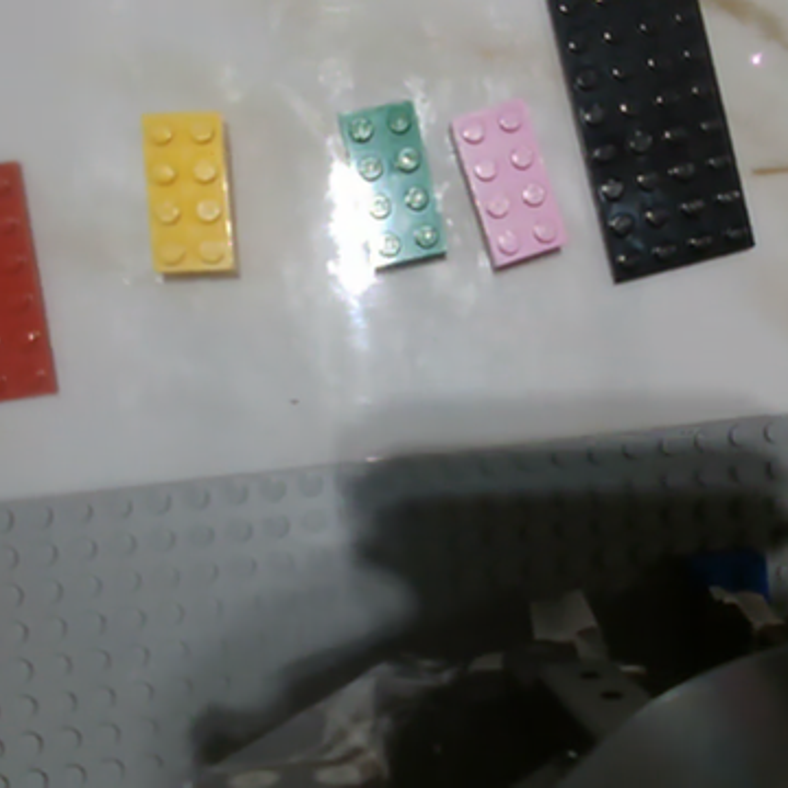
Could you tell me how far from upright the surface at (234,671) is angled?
90 degrees
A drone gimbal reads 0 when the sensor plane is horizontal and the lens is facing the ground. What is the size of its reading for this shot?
2 degrees
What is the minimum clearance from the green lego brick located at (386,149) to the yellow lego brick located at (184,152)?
0.023 m
